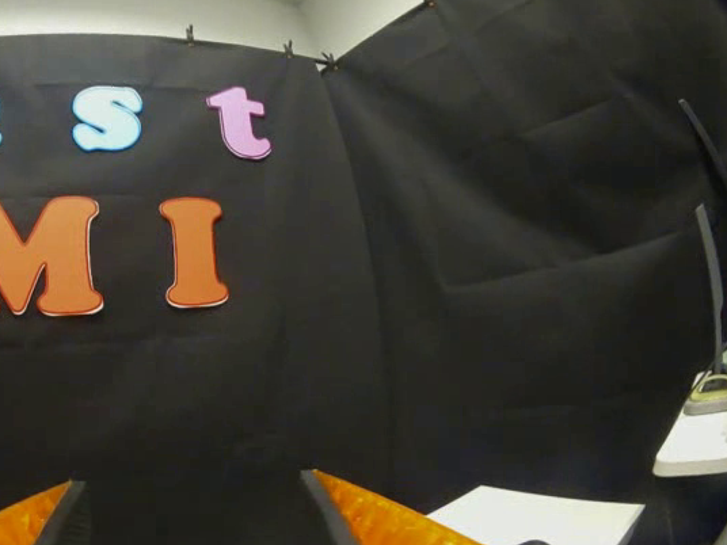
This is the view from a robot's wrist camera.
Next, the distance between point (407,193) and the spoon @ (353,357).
Not found.
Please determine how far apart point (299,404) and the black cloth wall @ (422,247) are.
0.70 metres.
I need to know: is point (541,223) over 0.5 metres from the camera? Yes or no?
Yes.
